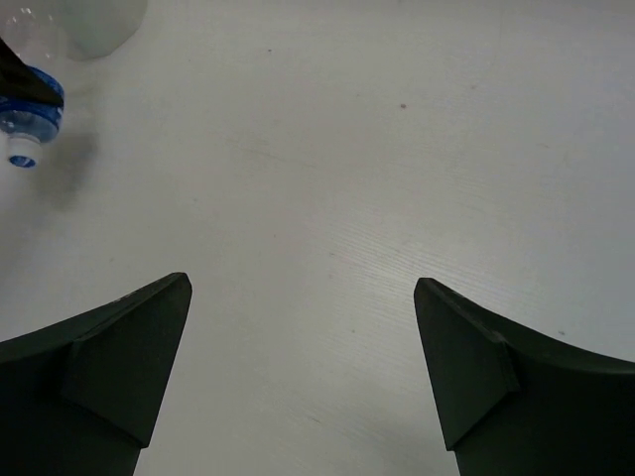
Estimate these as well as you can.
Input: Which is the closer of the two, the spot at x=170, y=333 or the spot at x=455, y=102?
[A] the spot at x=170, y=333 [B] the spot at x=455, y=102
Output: A
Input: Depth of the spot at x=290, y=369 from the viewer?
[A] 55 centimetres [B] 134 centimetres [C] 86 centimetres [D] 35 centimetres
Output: D
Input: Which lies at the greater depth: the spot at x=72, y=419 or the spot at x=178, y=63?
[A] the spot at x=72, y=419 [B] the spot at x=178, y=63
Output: B
